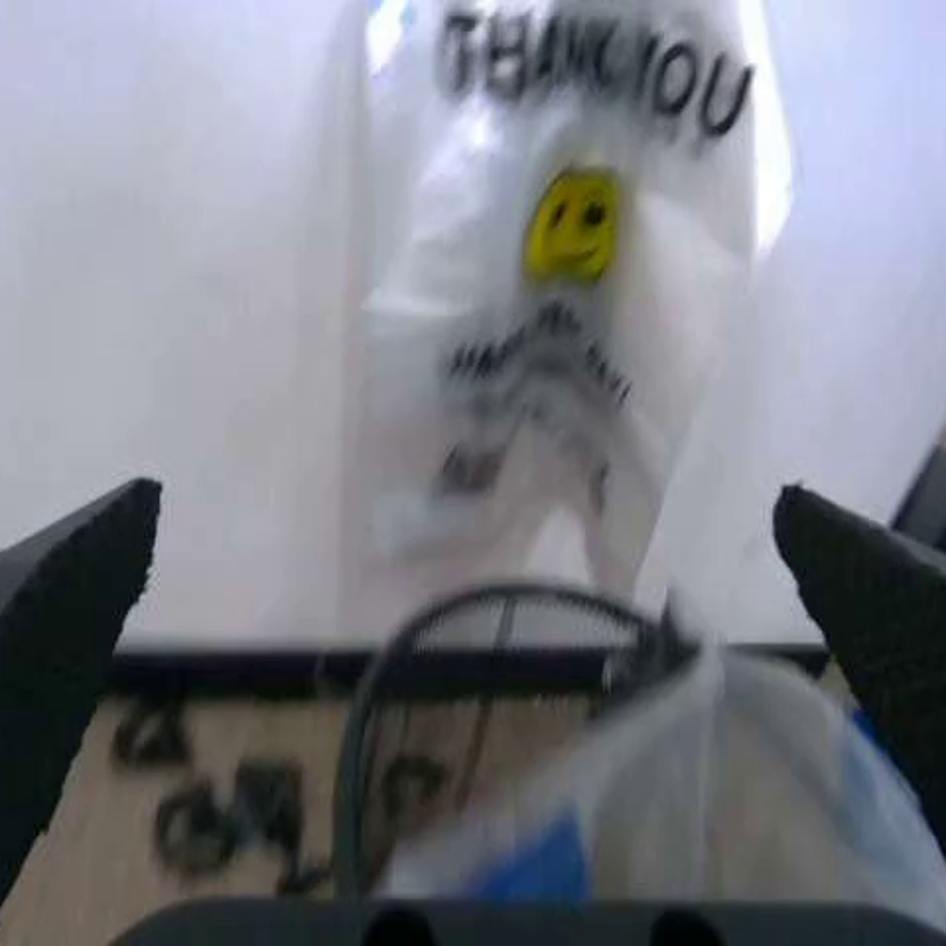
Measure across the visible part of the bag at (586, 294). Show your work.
Real span ~ 21.7 cm
Edges: (362, 292), (745, 296)
Span in the image = sqrt((745 - 362)**2 + (296 - 292)**2) = 383 px
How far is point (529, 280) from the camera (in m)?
0.431
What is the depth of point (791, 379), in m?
0.585
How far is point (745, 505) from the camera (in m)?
0.639
